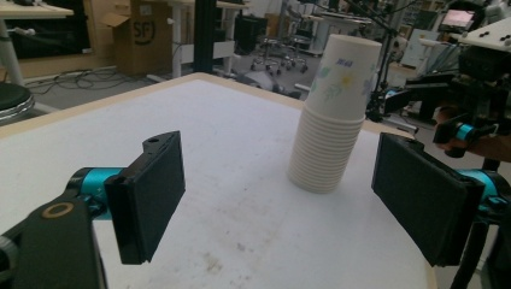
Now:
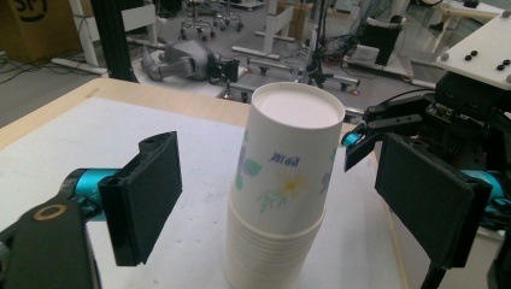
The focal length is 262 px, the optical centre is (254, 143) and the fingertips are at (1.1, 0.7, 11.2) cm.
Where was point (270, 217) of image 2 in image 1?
[330, 104]
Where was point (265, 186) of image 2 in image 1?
[330, 82]
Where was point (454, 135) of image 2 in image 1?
[471, 95]
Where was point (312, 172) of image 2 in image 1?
[359, 74]
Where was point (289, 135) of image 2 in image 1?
[348, 47]
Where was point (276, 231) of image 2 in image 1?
[332, 116]
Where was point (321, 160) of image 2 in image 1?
[365, 68]
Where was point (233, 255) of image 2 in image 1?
[298, 146]
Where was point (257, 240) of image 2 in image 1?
[318, 123]
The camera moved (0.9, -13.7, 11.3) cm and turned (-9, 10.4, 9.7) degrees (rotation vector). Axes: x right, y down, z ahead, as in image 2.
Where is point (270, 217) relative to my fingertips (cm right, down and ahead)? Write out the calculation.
In image 1: (330, 104)
Lens distortion: small
Without the rotation = (330, 104) rotated by (9, -10.4, -9.7) degrees = (271, 54)
Shift in y = 54 − 217 = -163 px
Pixels from centre = 54 − 143 = -89 px
Depth = (focal length × move down − pixels from centre × move ahead) / shift = (262 × (-13.7) − (-89) × 11.3) / (-163) = (-3589.4 − (-1005.7)) / (-163) = -2583.7 / (-163) = 15.9 cm
Right of the camera = (x − centre x) × depth / focal length = (270 − 254) × 15.9 / 262 = 1.0 cm
Down from the camera = (y − centre y) × depth / focal length = (217 − 143) × 15.9 / 262 = 4.5 cm
From the fingertips = (right, down, depth) − fingertips = (1.0, 4.5, 15.9) − (1.1, 0.7, 11.2) = (-0.1, 3.8, 4.7) cm
Between the fingers? no
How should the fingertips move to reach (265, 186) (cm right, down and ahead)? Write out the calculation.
In image 1: (330, 82)
Lens distortion: small
Without the rotation = (330, 82) rotated by (9, -10.4, -9.7) degrees = (268, 31)
Shift in y = 31 − 186 = -155 px
Pixels from centre = 31 − 143 = -112 px
Depth = (focal length × move down − pixels from centre × move ahead) / shift = (262 × (-13.7) − (-112) × 11.3) / (-155) = (-3589.4 − (-1265.6)) / (-155) = -2323.8 / (-155) = 15.0 cm
Right of the camera = (x − centre x) × depth / focal length = (265 − 254) × 15.0 / 262 = 0.6 cm
Down from the camera = (y − centre y) × depth / focal length = (186 − 143) × 15.0 / 262 = 2.5 cm
From the fingertips = (right, down, depth) − fingertips = (0.6, 2.5, 15.0) − (1.1, 0.7, 11.2) = (-0.5, 1.8, 3.8) cm
Between the fingers? no
